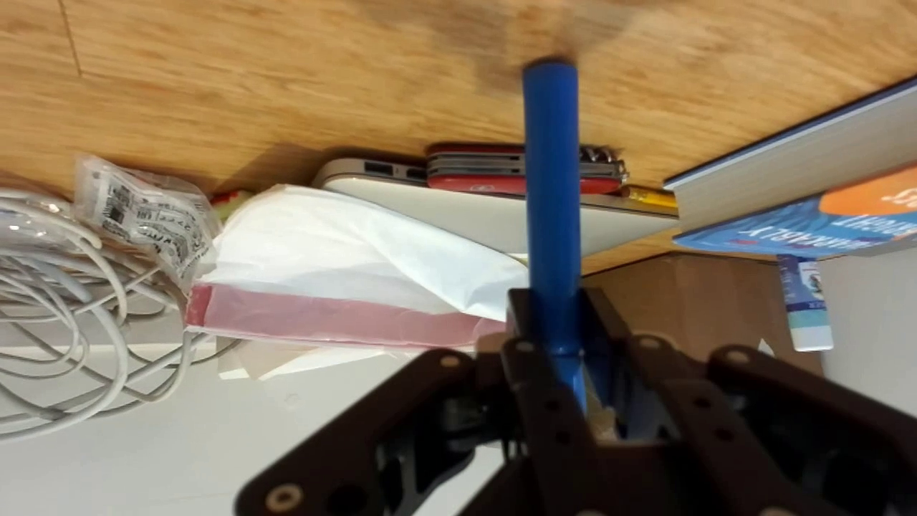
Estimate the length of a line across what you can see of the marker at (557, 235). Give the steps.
True size ≈ 1.6 cm
Edge pixels: (528, 237), (580, 235)
Size in pixels = √((580 - 528)² + (237 - 235)²) = 52 px
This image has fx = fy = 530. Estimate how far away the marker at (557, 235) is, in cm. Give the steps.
Distance = focal length × true size / size in pixels = 530 × 1.6 / 52 = 16.3 cm
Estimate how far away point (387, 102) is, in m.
0.182
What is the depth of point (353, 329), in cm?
31.8
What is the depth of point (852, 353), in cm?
52.7
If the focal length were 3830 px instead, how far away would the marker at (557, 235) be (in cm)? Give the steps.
Distance = focal length × true size / size in pixels = 3830 × 1.6 / 52 = 117.8 cm
